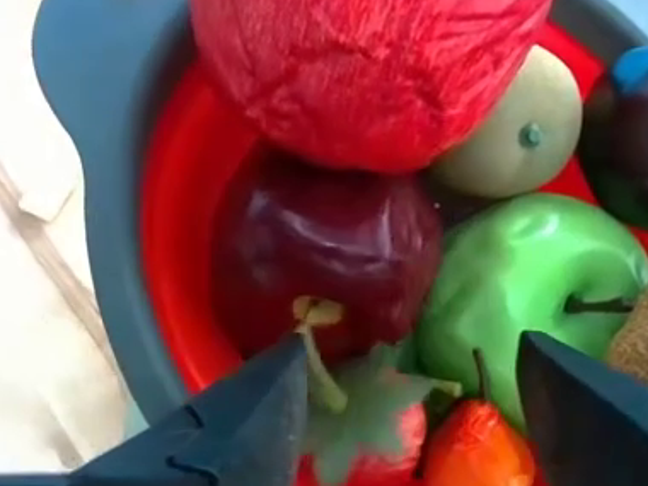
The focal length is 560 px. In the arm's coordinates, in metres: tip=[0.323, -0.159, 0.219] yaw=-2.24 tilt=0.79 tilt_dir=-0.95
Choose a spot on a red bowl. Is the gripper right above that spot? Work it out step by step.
Red bowl: at (154, 220)
Going straight down, the gripper lands at: (375, 392)
Gap right in the image ≈ -0.057 m
Gap up in the image ≈ 0.035 m
Image right, in the arm's axes = (cos(yaw), sin(yaw)) = (cos(-2.24), sin(-2.24)) = (-0.620, -0.784)
Image up, in the arm's axes = (-sin(yaw), cos(yaw)) = (0.784, -0.620)
Move = gap right * image right + gap up * image up = -0.057 * (-0.620, -0.784) + 0.035 * (0.784, -0.620) = (0.063, 0.023) m
Goal = tip + move = (0.323, -0.159) + (0.063, 0.023) = (0.386, -0.136) m
Distance to move = sqrt(0.063^2 + 0.023^2) = 0.067 m
Lined up (within 0.02 m)? 0.067 >= 0.02, so no
